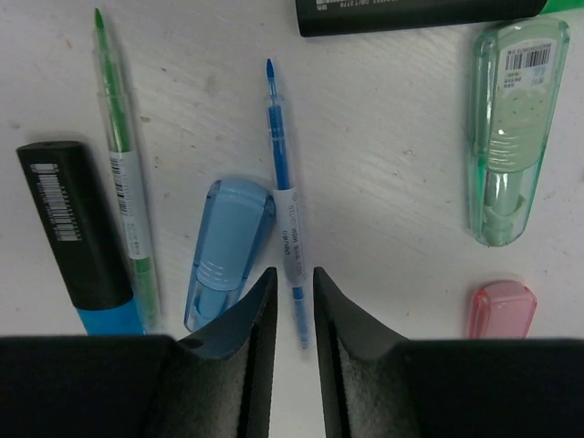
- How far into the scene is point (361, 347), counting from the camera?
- about 7 centimeters
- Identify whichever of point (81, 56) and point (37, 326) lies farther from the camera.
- point (37, 326)
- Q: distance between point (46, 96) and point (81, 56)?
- about 2 centimeters
